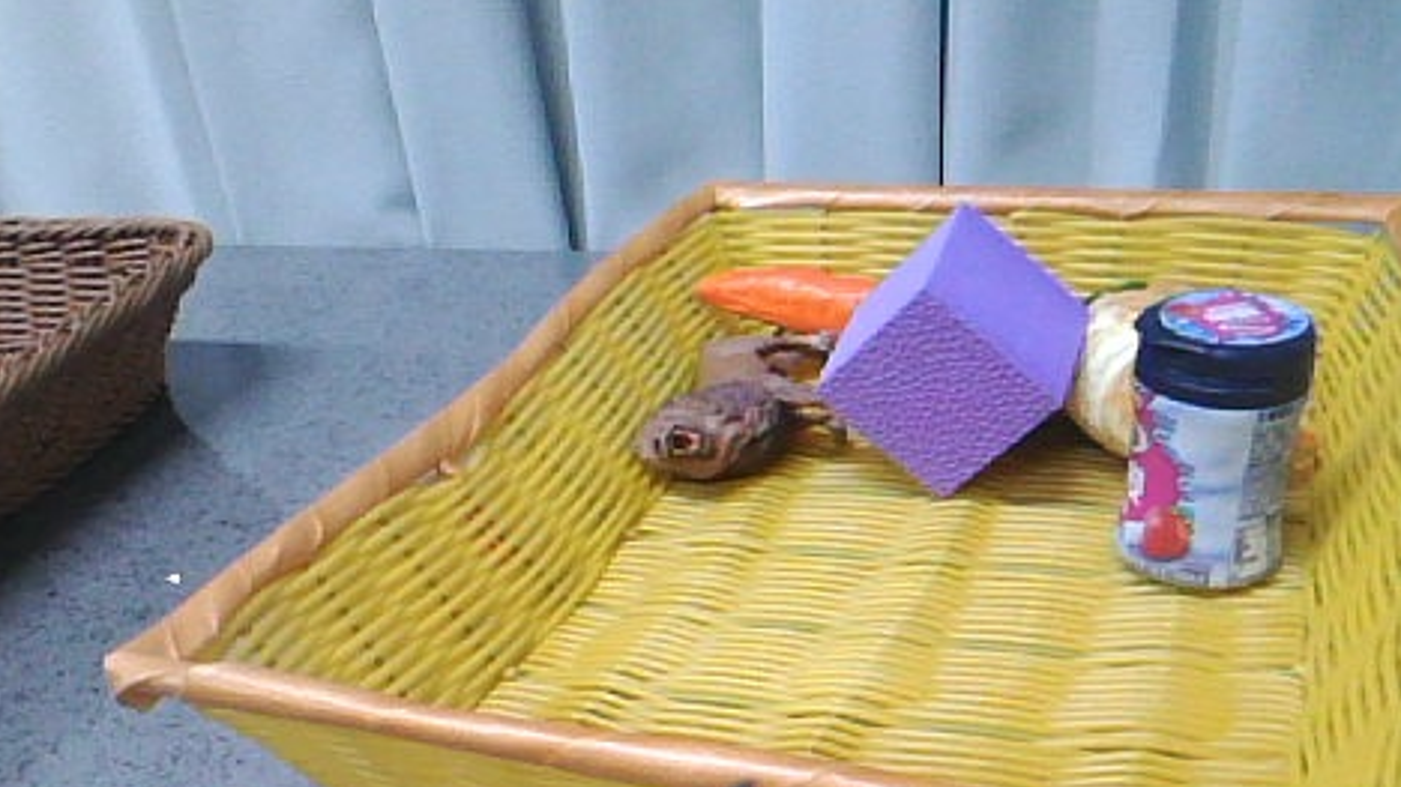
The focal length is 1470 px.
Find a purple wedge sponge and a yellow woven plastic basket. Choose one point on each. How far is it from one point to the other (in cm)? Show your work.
Purple wedge sponge: pixel (953, 360), depth ~ 46.8 cm
Yellow woven plastic basket: pixel (528, 644), depth ~ 44.0 cm
Gap in the image plane ~ 15.9 cm
Depth gap = 46.8 - 44.0 = 2.8 cm
Straight-line distance = sqrt(gap in the image plane**2 + depth gap**2) = sqrt(15.9**2 + 2.8**2) = 16.1 cm
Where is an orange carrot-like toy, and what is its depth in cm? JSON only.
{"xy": [806, 300], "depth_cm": 56.0}
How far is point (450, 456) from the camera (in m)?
0.451
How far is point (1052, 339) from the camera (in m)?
0.477
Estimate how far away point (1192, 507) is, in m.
0.430
